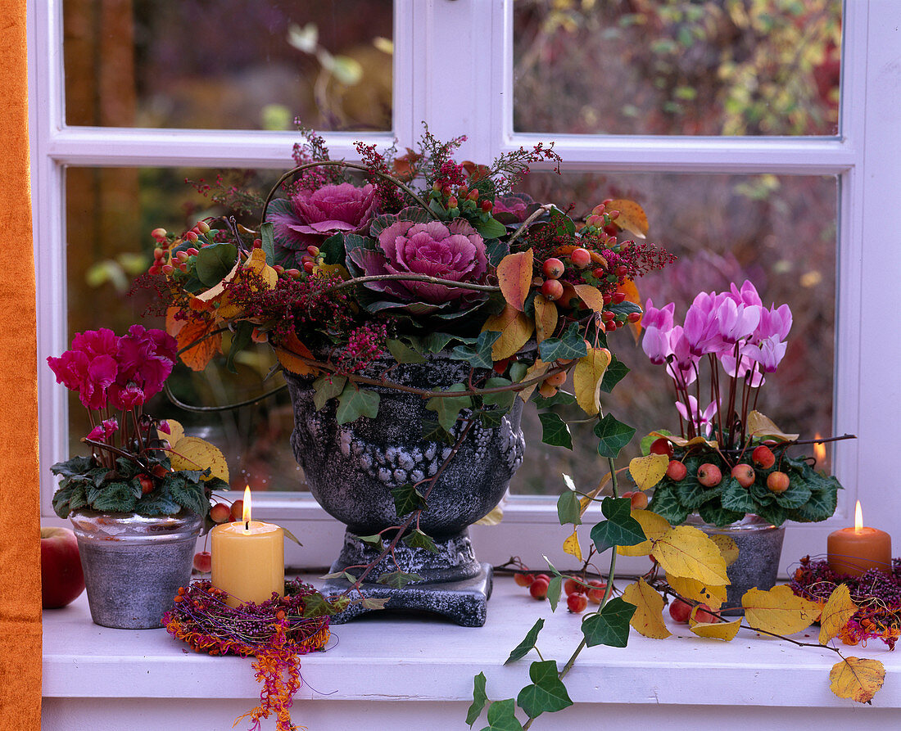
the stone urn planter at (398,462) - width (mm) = 190
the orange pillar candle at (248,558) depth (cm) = 114
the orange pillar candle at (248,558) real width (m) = 0.07
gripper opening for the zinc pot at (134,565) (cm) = 12
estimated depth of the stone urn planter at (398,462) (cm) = 115
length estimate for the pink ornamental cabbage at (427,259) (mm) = 115
